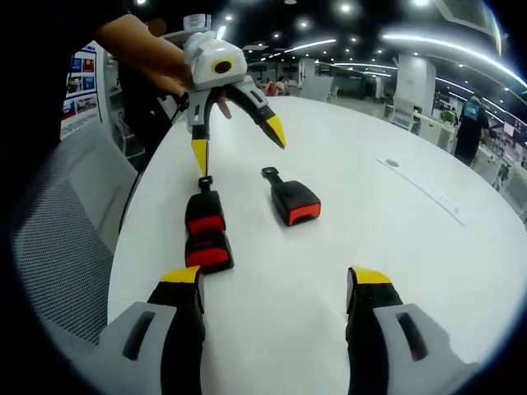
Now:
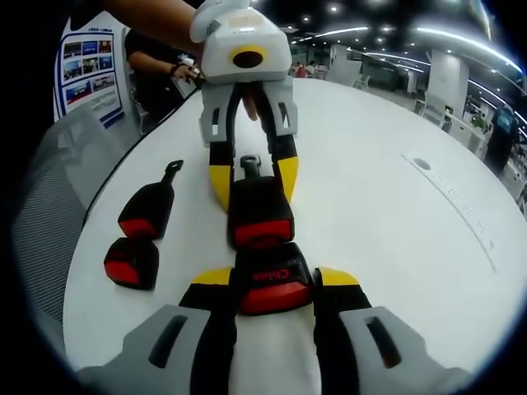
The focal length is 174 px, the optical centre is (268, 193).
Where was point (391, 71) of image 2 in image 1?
[359, 79]
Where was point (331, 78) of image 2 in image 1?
[304, 95]
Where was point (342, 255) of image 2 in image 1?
[350, 221]
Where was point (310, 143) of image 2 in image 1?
[307, 157]
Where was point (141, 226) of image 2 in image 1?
[213, 222]
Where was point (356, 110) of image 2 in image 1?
[333, 126]
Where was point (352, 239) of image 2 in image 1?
[353, 212]
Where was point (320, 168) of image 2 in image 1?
[320, 174]
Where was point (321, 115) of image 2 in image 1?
[307, 133]
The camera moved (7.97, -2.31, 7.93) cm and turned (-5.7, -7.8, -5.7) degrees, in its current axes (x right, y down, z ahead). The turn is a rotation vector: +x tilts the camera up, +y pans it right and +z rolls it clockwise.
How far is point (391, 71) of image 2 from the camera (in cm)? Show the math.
In image 1: (359, 79)
Lens distortion: too large to triangulate
Depth by eye ≈ 336.8 cm
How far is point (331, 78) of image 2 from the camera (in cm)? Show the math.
In image 1: (304, 95)
Lens distortion: too large to triangulate
Depth by eye ≈ 128.3 cm
